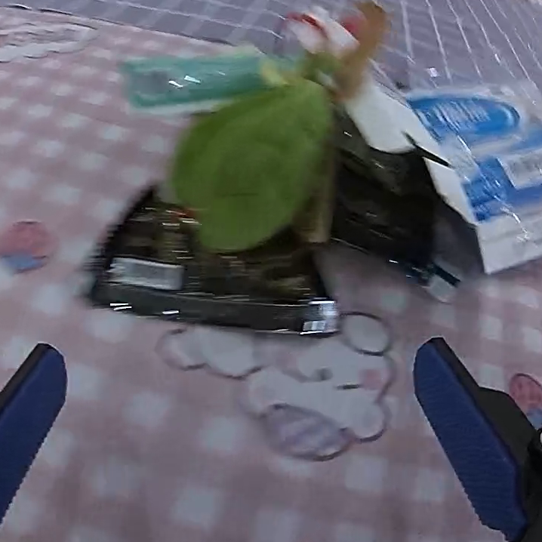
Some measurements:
From this vantage point, how far off is the green leaf at (247, 166)?
14.5 cm
Please check if the green leaf at (247, 166)'s width goes beyond 3 cm.
yes
